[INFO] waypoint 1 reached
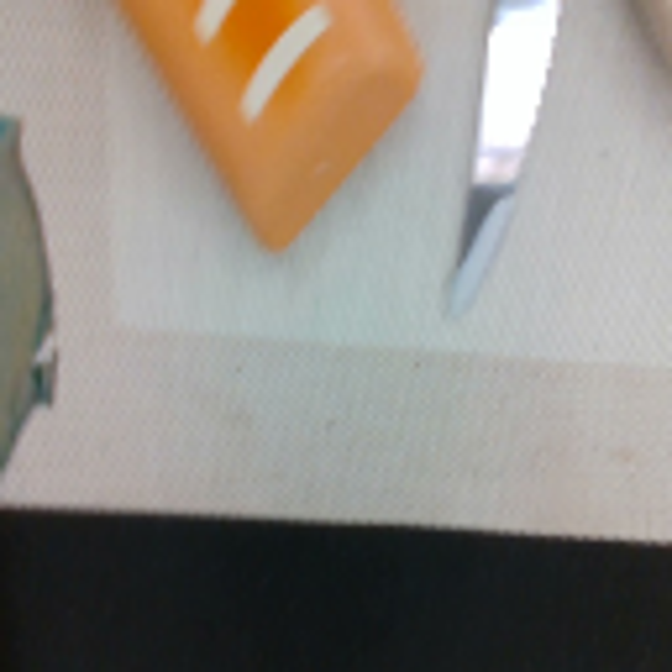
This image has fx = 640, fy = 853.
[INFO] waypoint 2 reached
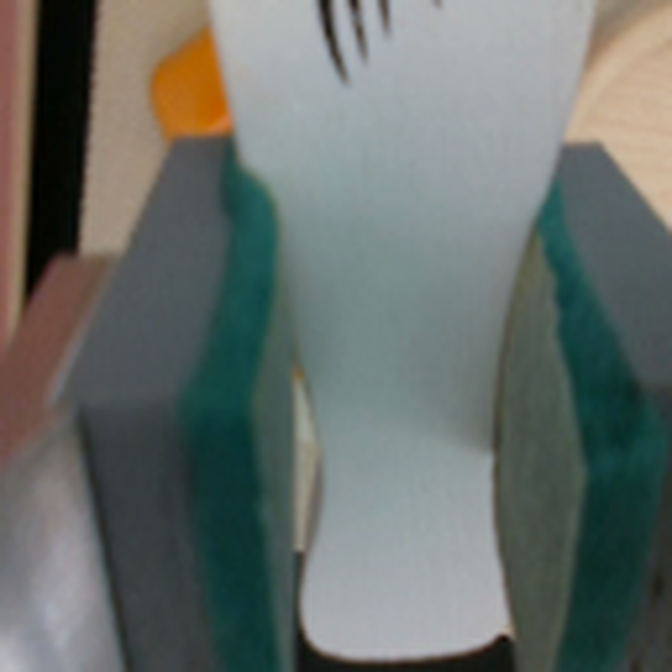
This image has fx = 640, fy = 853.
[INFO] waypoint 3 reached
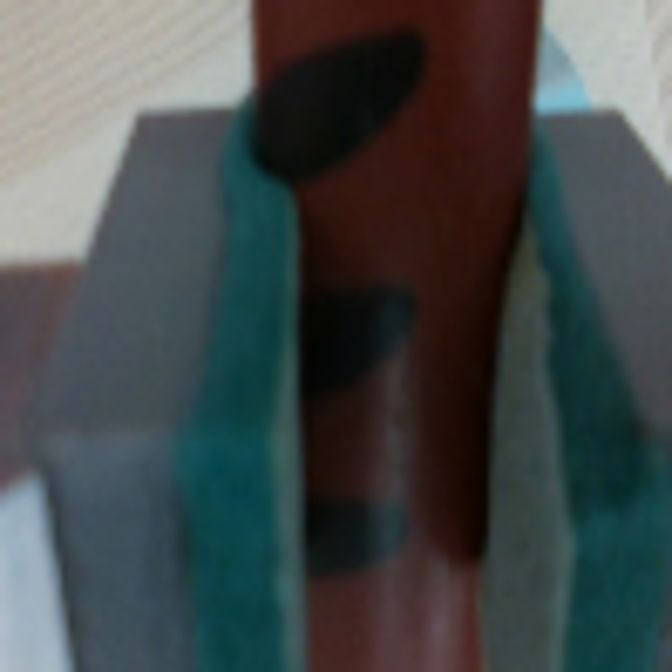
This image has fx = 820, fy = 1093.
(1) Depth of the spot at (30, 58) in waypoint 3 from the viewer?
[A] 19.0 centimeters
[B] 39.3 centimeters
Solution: A
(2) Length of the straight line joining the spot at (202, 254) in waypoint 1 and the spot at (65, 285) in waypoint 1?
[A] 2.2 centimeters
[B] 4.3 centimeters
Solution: B
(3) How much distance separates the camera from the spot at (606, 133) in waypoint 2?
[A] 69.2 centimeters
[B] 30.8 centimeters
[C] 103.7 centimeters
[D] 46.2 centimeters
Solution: B
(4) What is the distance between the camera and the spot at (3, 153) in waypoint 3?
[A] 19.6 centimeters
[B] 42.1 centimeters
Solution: A
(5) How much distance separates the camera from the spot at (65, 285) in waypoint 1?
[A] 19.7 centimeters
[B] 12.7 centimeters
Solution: A
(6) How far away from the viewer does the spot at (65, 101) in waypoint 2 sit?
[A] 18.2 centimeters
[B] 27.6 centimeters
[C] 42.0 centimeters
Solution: B
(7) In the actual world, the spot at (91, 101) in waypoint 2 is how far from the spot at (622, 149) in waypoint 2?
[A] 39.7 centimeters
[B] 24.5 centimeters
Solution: B
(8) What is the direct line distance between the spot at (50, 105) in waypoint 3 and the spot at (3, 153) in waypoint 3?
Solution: 1.5 centimeters.
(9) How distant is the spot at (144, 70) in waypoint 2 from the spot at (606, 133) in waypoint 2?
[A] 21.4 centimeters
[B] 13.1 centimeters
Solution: A
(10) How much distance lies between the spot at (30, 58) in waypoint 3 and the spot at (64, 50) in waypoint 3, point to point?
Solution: 0.8 centimeters.
